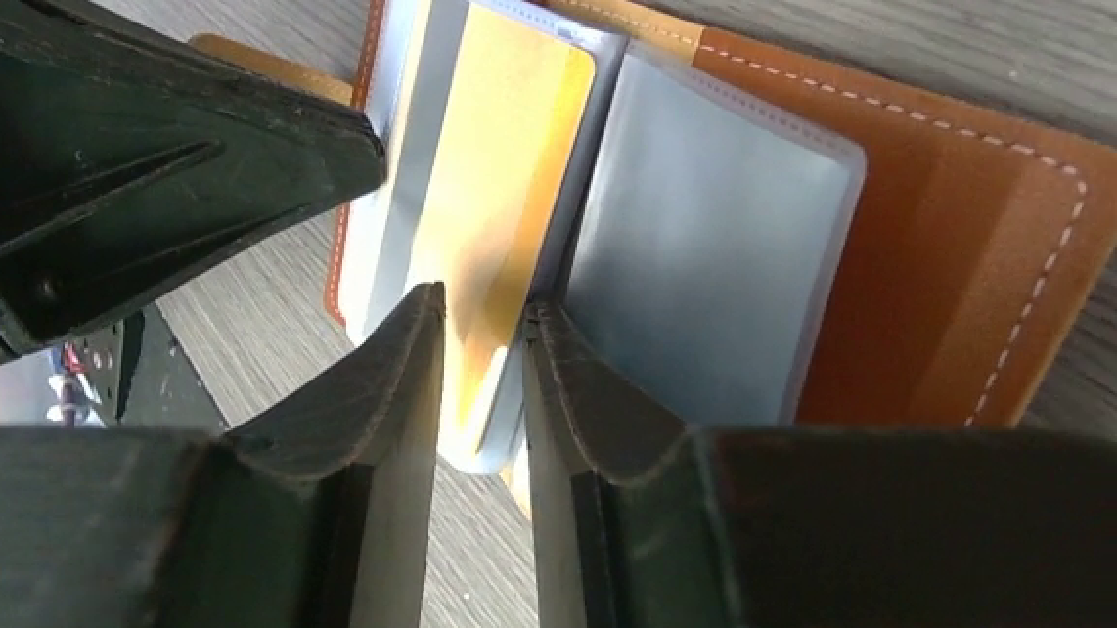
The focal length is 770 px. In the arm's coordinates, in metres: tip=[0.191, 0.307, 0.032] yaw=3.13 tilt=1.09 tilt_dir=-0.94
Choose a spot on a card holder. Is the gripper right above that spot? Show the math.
Card holder: pixel (984, 225)
Spot straight below the gripper: (485, 305)
Gap right in the image: about 0.084 m
Gap up in the image: about 0.022 m
Image right, in the arm's axes = (cos(yaw), sin(yaw)) = (cos(3.13), sin(3.13)) = (-1.000, 0.012)
Image up, in the arm's axes = (-sin(yaw), cos(yaw)) = (-0.012, -1.000)
Move = gap right * image right + gap up * image up = 0.084 * (-1.000, 0.012) + 0.022 * (-0.012, -1.000) = (-0.084, -0.021) m
Goal = tip + move = (0.191, 0.307) + (-0.084, -0.021) = (0.107, 0.286) m
Distance to move = sqrt((-0.084)^2 + (-0.021)^2) = 0.087 m
Lined up (within 0.02 m)? 0.087 >= 0.02, so no
